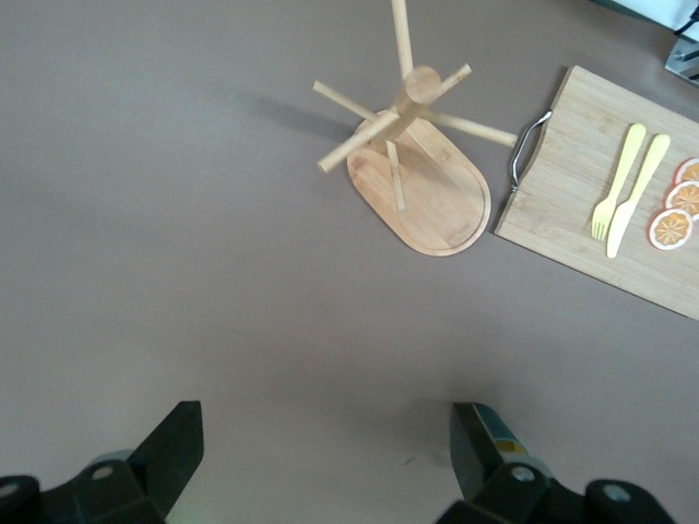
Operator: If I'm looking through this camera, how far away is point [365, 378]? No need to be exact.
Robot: 61 cm
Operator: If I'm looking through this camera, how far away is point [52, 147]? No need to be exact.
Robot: 55 cm
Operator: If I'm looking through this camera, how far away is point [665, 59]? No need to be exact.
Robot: 56 cm
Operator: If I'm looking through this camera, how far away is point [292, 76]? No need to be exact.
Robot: 55 cm
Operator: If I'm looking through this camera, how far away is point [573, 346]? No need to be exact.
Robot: 62 cm
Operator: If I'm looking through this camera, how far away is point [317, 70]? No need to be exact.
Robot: 55 cm
